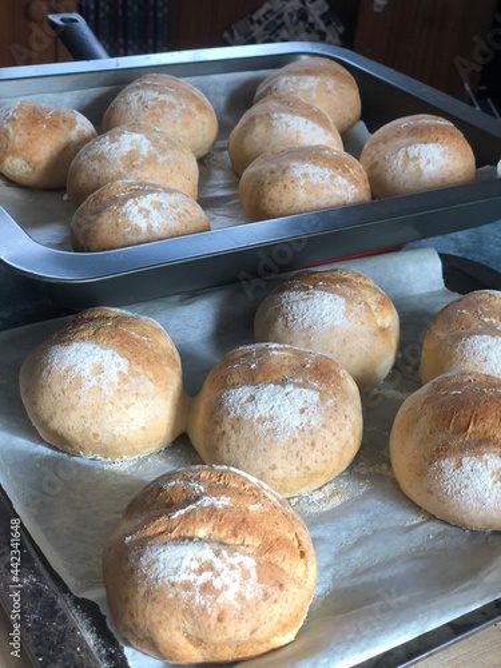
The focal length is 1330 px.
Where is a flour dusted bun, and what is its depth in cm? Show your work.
Position in the image: (207, 568)
Endpoints: (103, 571), (314, 565)
Apparent size = sqrt((314 - 103)^2 + (571 - 565)^2) = 211 px
Real size ≈ 9.0 cm
Depth = focal length * real size / apparent size = 1330 * 9.0 / 211 = 56.7 cm
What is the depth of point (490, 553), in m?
0.63
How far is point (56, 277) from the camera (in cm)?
65.8
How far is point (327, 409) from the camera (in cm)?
66.8
